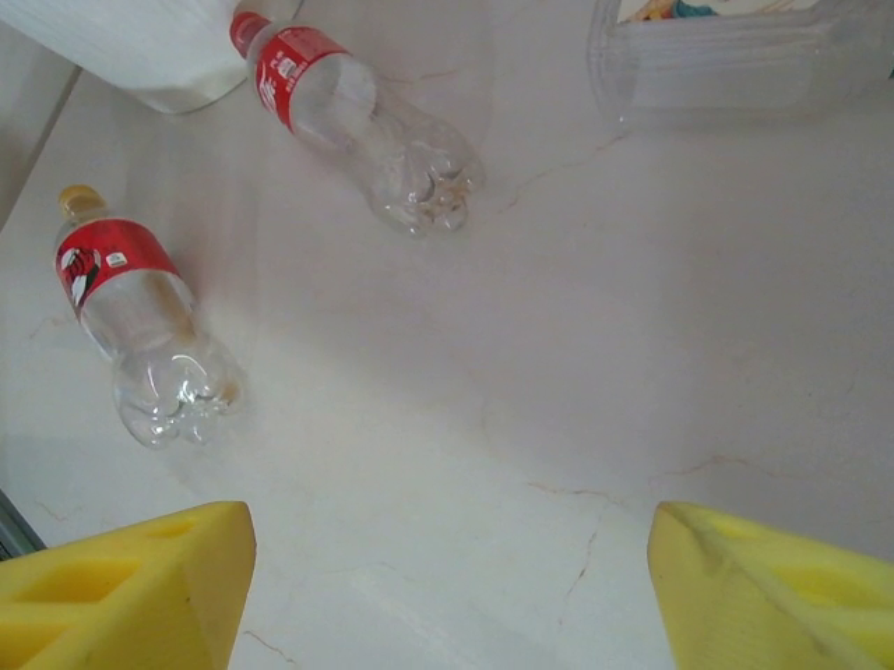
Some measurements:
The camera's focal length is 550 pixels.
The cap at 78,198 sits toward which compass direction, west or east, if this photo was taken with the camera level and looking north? west
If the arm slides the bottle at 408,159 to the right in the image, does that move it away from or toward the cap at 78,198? away from
